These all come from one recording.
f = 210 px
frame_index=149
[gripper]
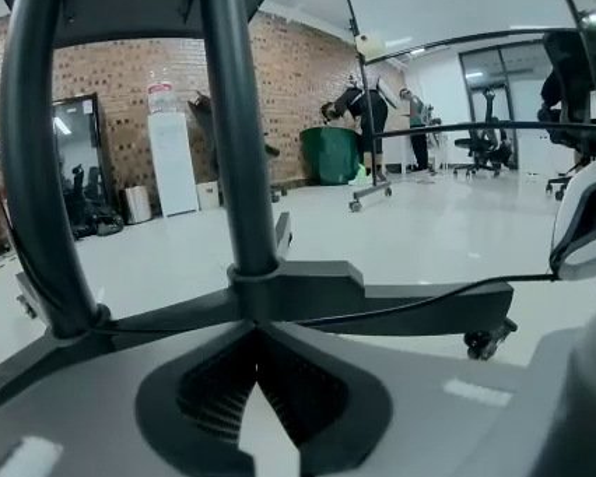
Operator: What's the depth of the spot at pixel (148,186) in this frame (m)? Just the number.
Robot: 1.58
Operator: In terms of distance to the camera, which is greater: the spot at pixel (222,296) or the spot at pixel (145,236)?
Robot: spot at pixel (145,236)
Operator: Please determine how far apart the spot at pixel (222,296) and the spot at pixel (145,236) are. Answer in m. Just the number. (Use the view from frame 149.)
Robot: 1.02
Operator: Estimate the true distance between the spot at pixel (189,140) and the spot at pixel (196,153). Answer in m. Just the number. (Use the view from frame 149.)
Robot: 0.14
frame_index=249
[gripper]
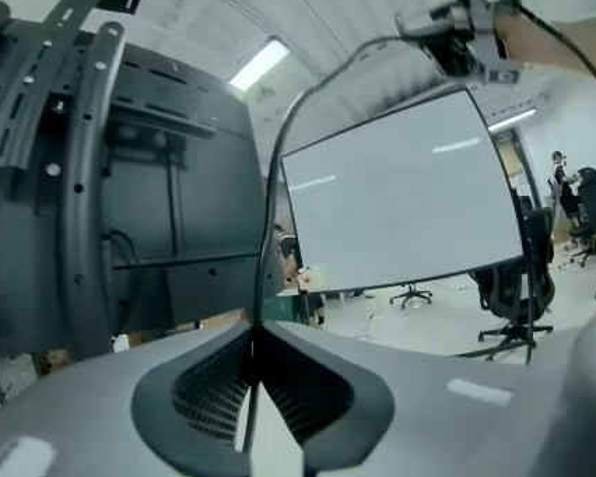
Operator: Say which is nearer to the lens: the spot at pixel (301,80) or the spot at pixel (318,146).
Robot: spot at pixel (318,146)
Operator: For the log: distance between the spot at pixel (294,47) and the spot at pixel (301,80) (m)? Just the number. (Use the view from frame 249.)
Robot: 0.49
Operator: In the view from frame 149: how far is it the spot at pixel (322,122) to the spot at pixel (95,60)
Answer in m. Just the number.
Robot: 2.80
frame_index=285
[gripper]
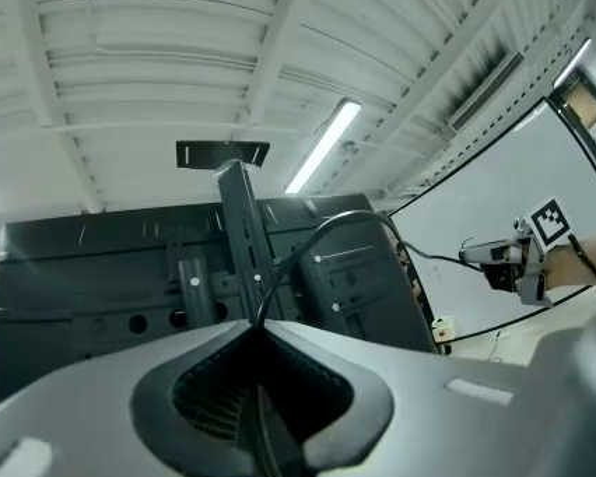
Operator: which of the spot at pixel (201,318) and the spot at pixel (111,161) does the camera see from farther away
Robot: spot at pixel (111,161)
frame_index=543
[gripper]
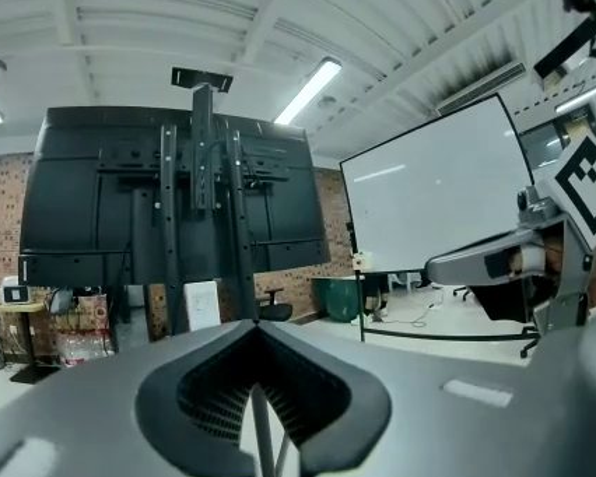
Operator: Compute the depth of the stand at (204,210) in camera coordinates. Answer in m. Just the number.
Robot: 0.64
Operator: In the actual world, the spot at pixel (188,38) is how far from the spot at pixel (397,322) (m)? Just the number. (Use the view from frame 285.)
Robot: 1.72
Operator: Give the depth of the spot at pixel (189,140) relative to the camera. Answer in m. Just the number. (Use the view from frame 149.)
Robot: 1.73
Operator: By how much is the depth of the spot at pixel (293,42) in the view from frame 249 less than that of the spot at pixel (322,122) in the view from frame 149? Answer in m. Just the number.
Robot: 1.29
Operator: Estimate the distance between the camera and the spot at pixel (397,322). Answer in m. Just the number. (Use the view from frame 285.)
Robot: 0.60
